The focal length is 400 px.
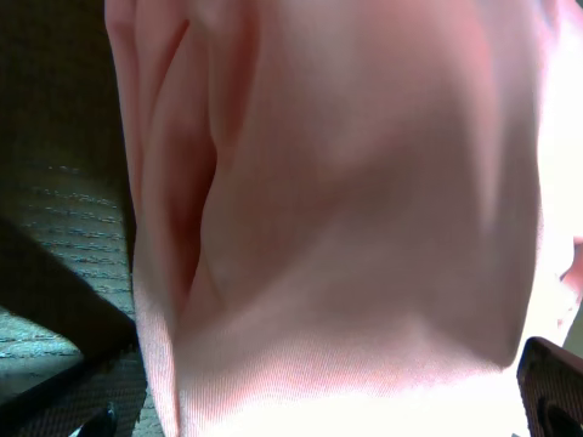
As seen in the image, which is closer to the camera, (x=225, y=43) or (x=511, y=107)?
(x=225, y=43)

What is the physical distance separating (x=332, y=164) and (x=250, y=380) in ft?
0.145

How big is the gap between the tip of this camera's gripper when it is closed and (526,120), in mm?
79

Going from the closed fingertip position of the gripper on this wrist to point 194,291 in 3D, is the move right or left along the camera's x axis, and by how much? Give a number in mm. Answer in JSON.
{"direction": "left", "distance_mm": 26}

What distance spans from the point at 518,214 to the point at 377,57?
53 mm

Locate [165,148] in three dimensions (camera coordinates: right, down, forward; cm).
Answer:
(-2.4, -1.3, 7.7)

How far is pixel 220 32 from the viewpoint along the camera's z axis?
7.3 centimetres

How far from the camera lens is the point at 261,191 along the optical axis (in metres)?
0.077

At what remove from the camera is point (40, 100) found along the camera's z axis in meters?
0.074

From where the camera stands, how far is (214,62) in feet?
0.243

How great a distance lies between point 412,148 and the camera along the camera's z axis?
0.274ft

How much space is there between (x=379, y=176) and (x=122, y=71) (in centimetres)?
5.4

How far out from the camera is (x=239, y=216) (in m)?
0.077

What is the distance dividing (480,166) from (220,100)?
6.1cm

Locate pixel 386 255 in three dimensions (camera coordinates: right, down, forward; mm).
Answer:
(20, 8, 83)

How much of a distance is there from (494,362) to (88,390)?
87 millimetres

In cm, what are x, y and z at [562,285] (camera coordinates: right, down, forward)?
(11.7, 2.9, 16.0)

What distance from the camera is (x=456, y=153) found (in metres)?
0.088

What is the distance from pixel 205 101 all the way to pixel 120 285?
0.046m

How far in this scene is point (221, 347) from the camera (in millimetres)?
75

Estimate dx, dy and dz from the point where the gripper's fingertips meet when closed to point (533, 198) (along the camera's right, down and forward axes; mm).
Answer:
(55, -39, 1)

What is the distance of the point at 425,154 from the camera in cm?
8.5
